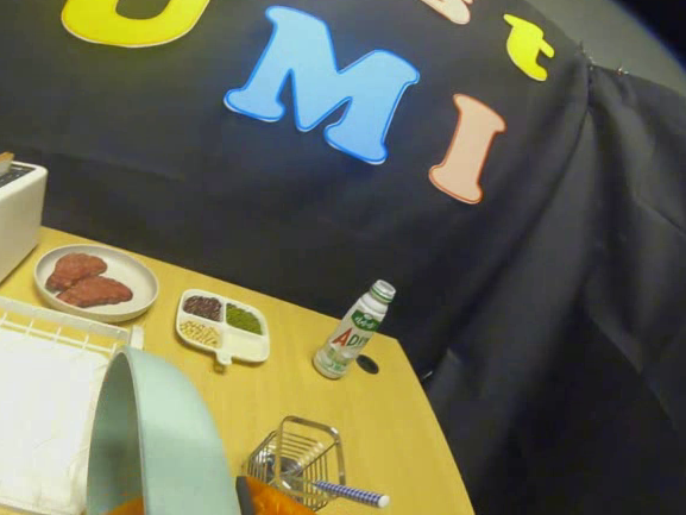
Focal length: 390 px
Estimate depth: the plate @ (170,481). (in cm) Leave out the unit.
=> 7.2
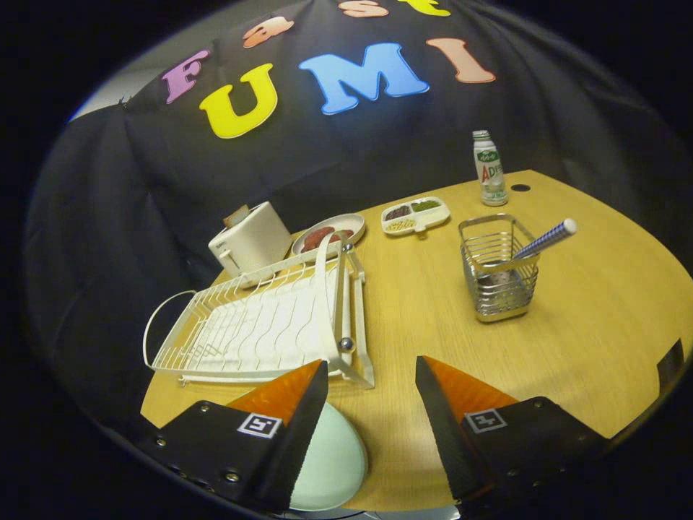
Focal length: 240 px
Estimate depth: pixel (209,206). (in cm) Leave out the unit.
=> 80.2
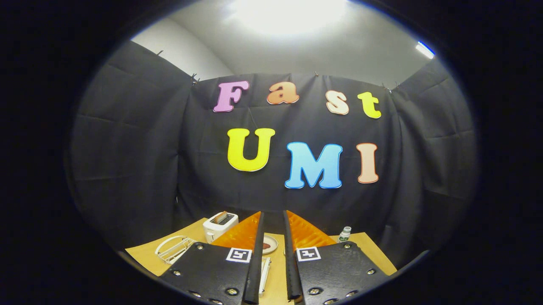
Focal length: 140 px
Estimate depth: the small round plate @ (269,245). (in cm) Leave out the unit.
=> 61.3
